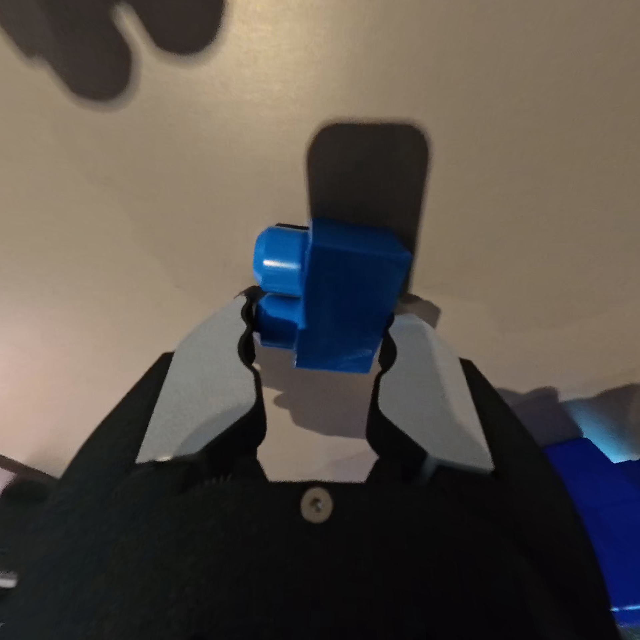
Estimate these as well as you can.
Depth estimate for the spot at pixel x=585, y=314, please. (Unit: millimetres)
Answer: 157
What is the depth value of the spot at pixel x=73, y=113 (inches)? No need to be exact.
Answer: 4
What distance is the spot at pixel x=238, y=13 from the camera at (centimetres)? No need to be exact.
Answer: 8
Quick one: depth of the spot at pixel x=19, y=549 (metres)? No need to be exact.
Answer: 0.26
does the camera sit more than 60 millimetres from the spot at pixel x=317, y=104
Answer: Yep
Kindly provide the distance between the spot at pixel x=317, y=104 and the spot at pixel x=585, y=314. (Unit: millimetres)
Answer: 183
